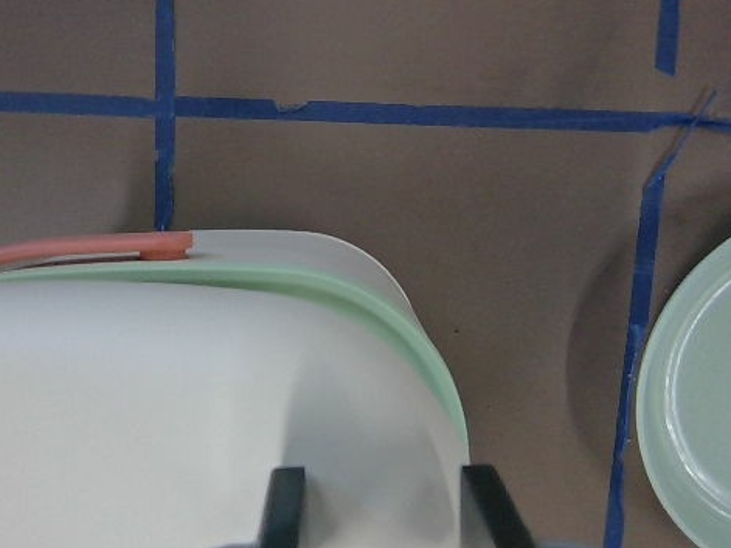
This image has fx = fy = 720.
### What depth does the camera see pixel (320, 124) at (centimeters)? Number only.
35.4

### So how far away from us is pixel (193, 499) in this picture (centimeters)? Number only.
18.1

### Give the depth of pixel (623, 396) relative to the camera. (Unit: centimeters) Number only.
38.3

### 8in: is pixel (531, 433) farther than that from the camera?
yes

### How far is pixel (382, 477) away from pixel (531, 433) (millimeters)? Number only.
225

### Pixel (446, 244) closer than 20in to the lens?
yes

